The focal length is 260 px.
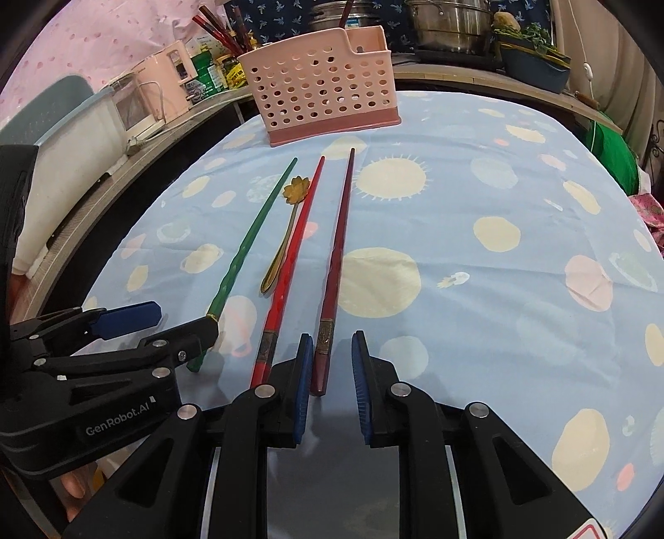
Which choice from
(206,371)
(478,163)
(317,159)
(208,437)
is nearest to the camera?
(208,437)

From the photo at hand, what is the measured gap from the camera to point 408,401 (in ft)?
0.234

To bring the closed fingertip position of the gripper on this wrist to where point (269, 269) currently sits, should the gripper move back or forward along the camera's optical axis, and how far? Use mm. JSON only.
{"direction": "forward", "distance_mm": 44}

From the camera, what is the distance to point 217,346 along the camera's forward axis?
0.145m

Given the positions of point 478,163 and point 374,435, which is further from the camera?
point 478,163

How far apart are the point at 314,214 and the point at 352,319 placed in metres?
0.100

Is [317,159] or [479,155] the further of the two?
[317,159]

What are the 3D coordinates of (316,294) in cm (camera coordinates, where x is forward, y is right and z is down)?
(15.3, -1.0, 0.9)

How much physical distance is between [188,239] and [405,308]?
0.699 feet

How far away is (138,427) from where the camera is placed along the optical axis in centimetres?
6.1

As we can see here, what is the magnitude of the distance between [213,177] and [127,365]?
30.1 cm

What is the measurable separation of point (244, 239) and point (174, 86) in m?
0.713

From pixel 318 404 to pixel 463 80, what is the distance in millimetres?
652

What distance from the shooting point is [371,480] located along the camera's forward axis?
8.6 cm

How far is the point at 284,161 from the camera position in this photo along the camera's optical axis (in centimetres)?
27.7

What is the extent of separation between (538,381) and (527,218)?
0.122 meters

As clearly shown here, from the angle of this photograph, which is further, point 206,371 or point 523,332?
point 206,371

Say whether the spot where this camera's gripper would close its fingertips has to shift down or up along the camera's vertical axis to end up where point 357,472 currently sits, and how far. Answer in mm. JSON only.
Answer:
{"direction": "down", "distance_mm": 49}

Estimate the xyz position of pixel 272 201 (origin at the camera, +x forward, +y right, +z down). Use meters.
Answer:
(0.225, -0.057, -0.071)

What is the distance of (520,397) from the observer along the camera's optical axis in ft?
0.292

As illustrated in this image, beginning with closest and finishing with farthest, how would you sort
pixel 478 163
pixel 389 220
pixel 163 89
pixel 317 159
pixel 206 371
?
1. pixel 206 371
2. pixel 389 220
3. pixel 478 163
4. pixel 317 159
5. pixel 163 89

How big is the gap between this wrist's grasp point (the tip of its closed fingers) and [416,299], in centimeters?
5.1

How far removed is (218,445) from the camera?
63 mm

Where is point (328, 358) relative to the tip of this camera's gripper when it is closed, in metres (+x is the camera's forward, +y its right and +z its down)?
(-0.003, -0.004, 0.004)

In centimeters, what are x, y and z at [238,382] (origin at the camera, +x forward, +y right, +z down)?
(12.8, -5.3, 5.8)

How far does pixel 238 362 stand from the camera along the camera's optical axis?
13.6cm

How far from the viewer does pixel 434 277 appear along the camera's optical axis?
142 millimetres
